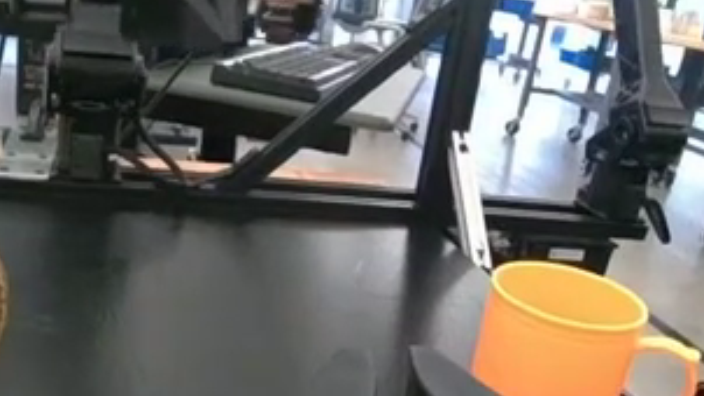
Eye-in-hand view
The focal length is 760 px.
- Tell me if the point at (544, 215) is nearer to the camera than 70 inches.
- yes
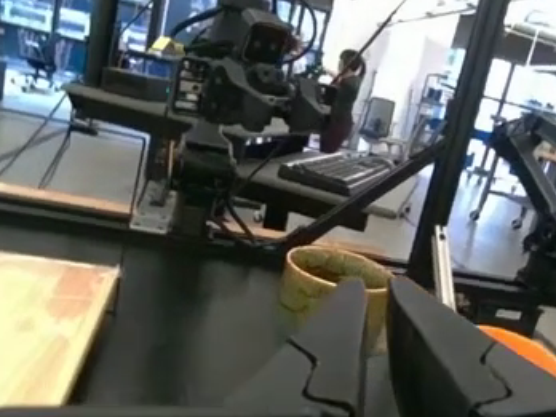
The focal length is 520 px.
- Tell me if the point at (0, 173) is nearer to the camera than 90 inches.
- no
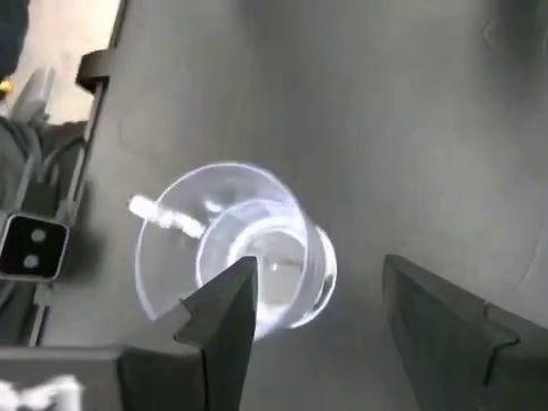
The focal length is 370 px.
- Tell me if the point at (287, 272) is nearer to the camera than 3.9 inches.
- no
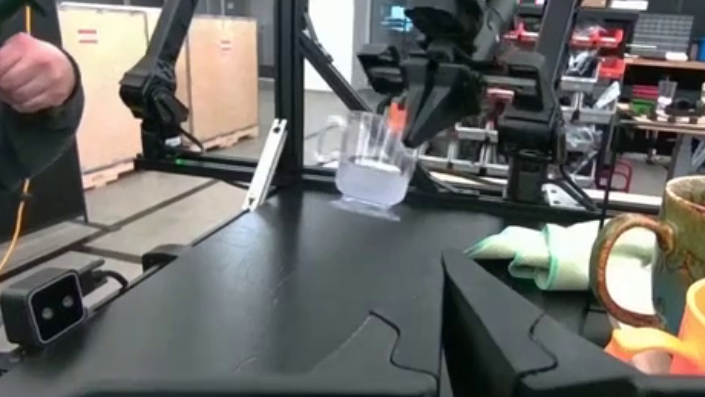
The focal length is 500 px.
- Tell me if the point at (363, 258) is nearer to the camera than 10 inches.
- no
